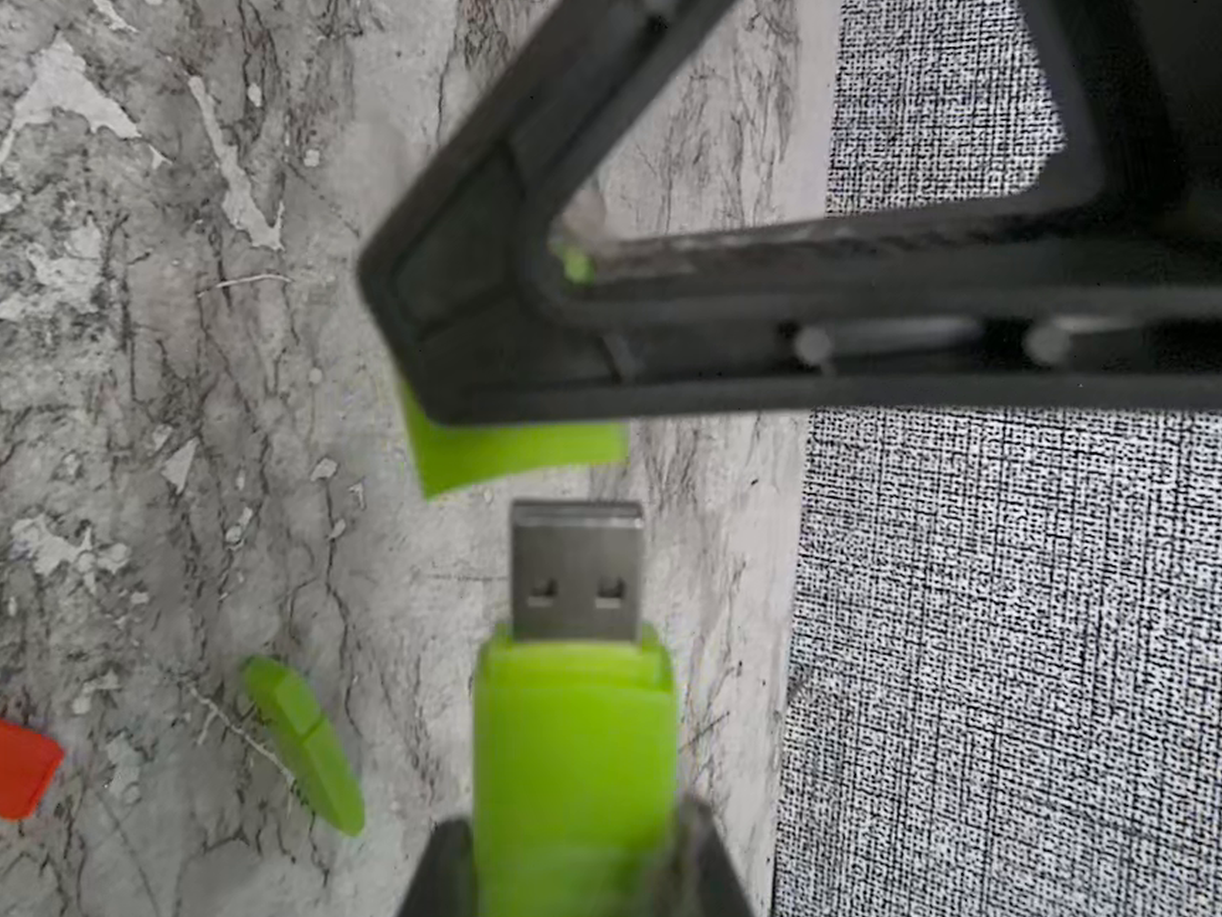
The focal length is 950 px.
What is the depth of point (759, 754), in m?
0.560
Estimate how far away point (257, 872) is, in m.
0.283
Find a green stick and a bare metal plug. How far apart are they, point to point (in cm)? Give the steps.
Green stick: at (572, 777), depth ≈ 8.5 cm
Bare metal plug: at (577, 570), depth ≈ 8.8 cm
Difference in the image plane ≈ 1.7 cm
Depth difference = 8.8 - 8.5 = 0.3 cm
Total distance = √(difference in the image plane² + depth difference²) = √(1.7² + 0.3²) = 1.7 cm
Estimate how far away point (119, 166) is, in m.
0.239
